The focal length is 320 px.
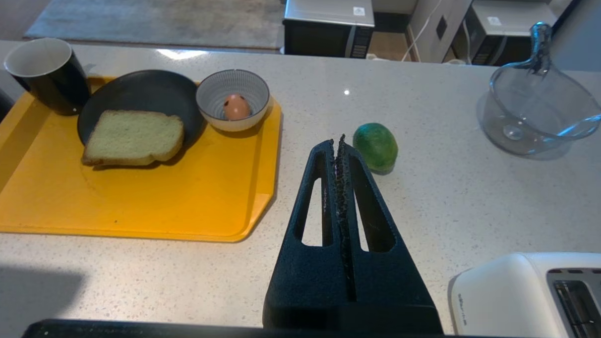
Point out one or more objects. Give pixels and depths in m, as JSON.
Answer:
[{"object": "lime", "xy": [376, 146], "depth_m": 0.477}]

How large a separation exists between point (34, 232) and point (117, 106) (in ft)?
0.748

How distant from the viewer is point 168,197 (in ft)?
1.551

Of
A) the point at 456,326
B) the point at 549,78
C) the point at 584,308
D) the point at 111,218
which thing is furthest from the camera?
the point at 549,78

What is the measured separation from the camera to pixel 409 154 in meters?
0.542

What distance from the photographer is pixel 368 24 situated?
174.6 cm

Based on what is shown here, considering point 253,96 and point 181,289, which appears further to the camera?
point 253,96

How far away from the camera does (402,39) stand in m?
2.241

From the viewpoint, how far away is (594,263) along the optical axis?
11.11 inches

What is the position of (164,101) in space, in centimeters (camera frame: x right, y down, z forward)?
(-23.6, -11.7, 55.5)

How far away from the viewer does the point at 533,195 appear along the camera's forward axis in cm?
51.0

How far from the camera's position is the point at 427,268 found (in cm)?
43.8

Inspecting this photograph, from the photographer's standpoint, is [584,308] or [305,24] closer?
[584,308]

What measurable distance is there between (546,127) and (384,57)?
1.683 meters

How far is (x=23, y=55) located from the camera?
495mm

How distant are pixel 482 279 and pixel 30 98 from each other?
0.709 m

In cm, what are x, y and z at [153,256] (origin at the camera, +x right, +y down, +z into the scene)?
(-19.6, 11.7, 42.7)

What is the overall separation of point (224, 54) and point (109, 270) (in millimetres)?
448
